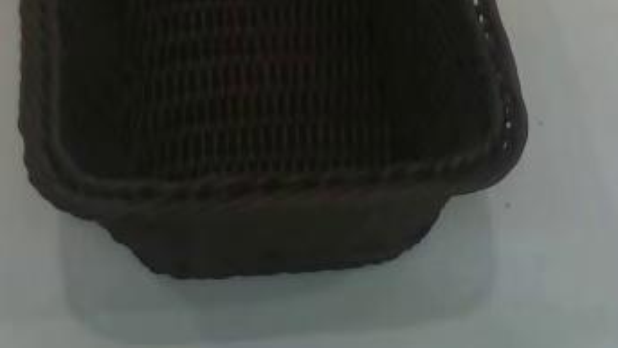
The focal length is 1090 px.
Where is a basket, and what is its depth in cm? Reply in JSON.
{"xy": [269, 83], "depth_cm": 57.4}
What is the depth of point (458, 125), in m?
0.47
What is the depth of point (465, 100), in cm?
45.7
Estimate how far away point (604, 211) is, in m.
0.55
